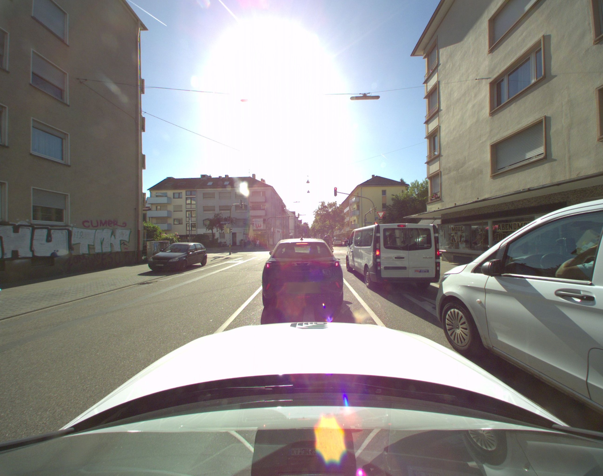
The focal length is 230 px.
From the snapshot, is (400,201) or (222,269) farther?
(400,201)

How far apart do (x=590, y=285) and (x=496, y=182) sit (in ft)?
34.8

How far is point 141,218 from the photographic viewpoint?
14784 mm

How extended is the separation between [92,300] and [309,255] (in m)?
6.16

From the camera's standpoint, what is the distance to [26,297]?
254 inches

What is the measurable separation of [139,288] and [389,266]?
26.1ft

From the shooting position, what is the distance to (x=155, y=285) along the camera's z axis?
8.04 metres

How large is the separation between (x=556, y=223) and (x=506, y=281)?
67cm

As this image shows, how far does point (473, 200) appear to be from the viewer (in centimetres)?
965

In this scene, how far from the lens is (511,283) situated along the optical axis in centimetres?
226

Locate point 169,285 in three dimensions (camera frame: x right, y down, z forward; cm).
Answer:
(-480, 169, 796)

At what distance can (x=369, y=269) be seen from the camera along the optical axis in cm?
693

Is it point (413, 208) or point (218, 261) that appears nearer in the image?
point (218, 261)

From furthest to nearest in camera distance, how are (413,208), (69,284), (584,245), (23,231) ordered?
(413,208), (23,231), (69,284), (584,245)

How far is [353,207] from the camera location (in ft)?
159

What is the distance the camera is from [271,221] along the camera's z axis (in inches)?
1856

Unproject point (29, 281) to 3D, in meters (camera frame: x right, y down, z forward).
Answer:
(-10.54, 1.67, 8.61)

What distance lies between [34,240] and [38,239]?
0.46ft

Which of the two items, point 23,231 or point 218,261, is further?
point 218,261

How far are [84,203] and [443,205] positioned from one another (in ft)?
63.5

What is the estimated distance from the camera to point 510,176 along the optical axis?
9.16m

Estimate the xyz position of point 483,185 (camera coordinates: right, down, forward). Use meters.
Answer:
(8.32, -2.35, 10.56)

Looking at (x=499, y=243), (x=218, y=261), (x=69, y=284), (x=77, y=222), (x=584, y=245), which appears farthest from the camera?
(x=218, y=261)
